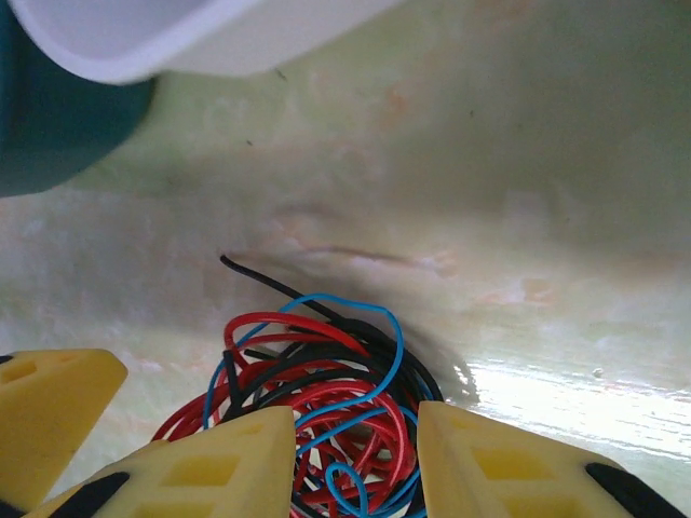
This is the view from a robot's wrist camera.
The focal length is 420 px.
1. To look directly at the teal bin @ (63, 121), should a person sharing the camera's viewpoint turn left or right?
left
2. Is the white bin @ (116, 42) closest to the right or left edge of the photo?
left
